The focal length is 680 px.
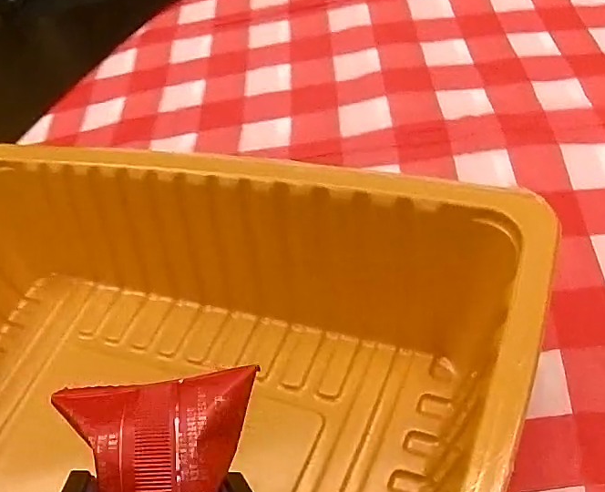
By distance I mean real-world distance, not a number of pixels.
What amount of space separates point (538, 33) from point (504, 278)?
237 millimetres

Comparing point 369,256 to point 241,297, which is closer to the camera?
point 369,256

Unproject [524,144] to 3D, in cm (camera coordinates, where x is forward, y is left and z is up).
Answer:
(32.4, -11.1, 5.1)

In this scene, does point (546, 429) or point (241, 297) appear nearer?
point (546, 429)

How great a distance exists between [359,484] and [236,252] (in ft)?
0.34

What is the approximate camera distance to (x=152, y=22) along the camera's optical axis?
490 millimetres

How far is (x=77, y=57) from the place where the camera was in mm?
2108

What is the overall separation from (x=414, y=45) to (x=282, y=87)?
85mm

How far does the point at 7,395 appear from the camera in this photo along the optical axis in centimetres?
28.2

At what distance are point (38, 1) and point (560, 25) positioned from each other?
2627 mm

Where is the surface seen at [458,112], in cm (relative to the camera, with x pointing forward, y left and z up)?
(34.8, -8.3, 7.0)

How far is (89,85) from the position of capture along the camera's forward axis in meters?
0.45

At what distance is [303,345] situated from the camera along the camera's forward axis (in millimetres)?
271

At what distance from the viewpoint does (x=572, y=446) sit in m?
0.22

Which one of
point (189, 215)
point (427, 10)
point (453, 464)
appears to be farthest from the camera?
point (427, 10)

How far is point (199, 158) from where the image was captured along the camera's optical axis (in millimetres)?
264

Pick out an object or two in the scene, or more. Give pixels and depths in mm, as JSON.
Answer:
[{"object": "red snack packet", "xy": [157, 452], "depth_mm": 123}]

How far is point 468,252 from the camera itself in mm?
227
